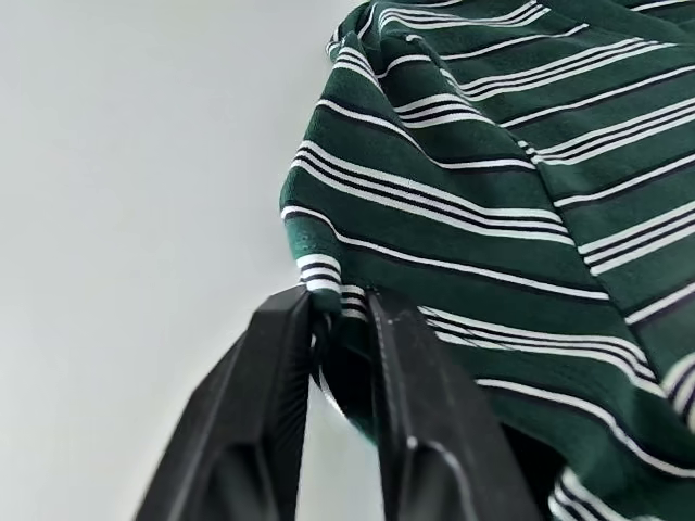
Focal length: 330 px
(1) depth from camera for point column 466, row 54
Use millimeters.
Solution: ~147 mm
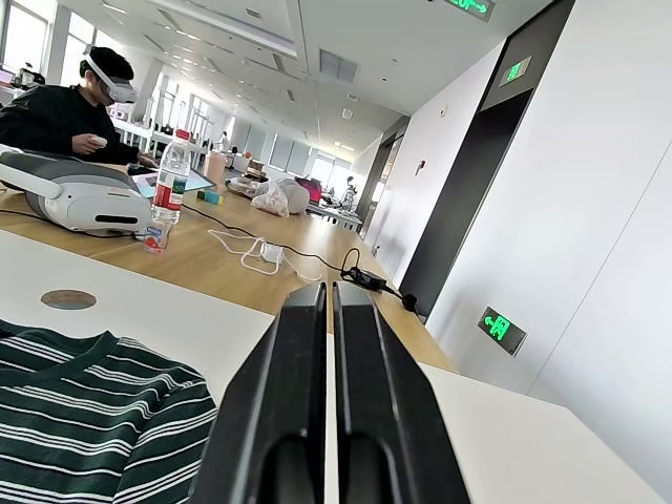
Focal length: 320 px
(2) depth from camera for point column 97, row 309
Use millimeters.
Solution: ~374 mm
